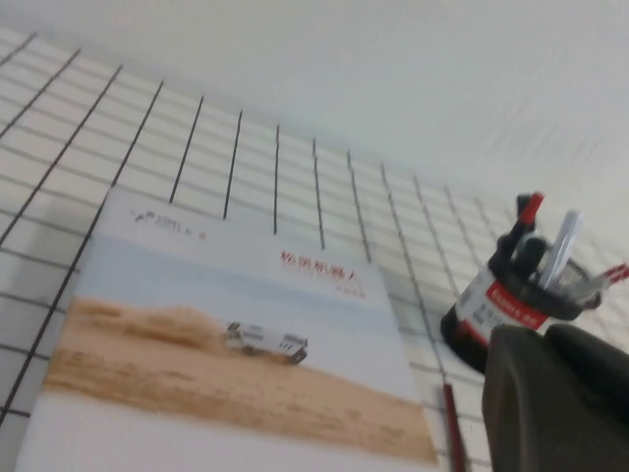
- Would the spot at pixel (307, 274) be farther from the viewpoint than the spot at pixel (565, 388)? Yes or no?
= yes
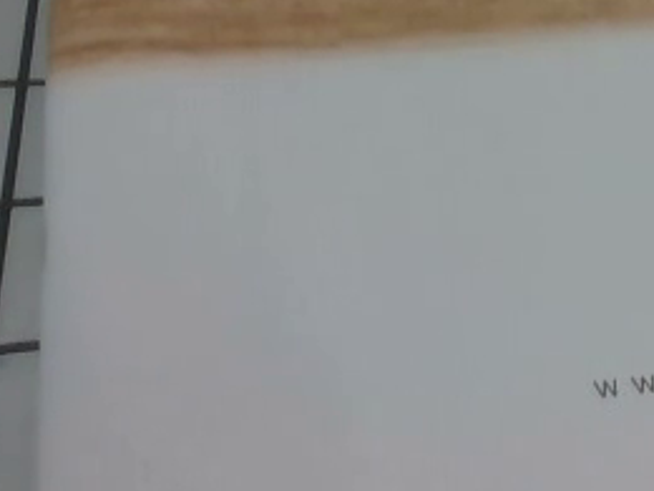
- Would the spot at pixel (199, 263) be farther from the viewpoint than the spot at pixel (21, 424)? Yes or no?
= no
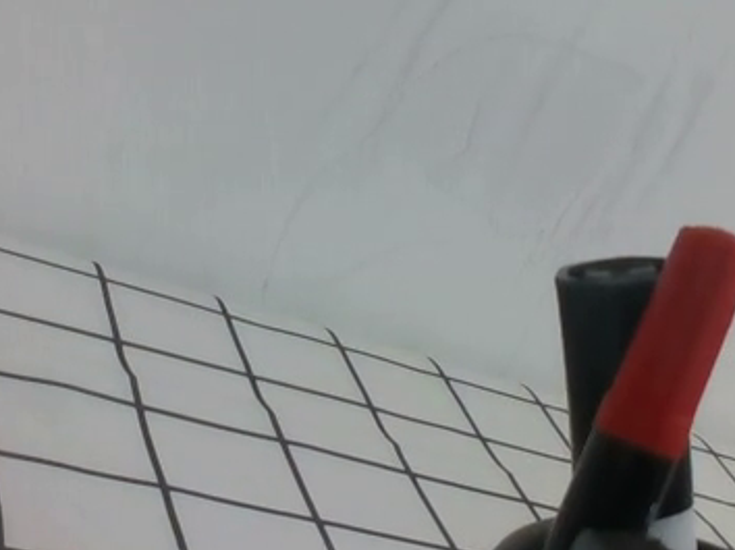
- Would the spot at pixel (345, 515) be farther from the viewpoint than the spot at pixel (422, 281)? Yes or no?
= no
